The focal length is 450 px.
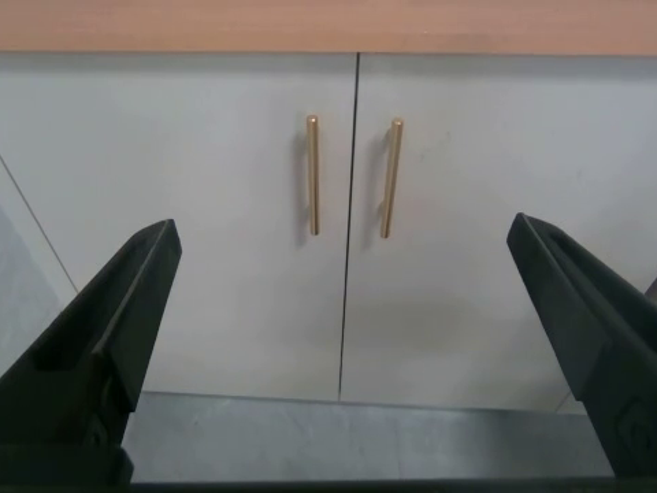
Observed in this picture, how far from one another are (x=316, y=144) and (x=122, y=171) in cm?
22.1

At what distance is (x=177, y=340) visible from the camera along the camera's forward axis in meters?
0.696

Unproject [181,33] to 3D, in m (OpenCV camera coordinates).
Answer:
(-0.126, -0.182, 0.377)

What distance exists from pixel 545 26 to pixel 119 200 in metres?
0.468

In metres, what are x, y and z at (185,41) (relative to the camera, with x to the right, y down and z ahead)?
(-0.122, -0.175, 0.377)

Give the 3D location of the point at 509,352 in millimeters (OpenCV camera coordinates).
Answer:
(288, 170, 715)

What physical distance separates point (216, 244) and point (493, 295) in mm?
379

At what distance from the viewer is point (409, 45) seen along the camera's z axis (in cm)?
37.7

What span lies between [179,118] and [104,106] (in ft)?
0.241

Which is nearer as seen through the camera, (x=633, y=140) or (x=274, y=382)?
(x=633, y=140)

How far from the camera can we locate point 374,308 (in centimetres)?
64.4

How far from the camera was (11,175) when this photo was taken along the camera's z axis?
489 millimetres

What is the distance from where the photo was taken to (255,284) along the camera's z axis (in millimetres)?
609

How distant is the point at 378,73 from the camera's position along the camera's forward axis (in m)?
0.404

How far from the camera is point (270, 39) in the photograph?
377 millimetres

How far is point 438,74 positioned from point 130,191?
349mm

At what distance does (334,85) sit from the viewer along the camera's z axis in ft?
1.354

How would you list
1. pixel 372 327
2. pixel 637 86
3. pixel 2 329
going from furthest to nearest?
pixel 372 327 > pixel 2 329 > pixel 637 86

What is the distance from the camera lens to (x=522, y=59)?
0.394 metres

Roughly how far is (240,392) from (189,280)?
1.016 ft

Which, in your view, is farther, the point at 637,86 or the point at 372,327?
the point at 372,327

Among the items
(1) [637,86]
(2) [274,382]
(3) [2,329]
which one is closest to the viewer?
(1) [637,86]

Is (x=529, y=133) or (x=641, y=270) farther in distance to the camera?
(x=641, y=270)
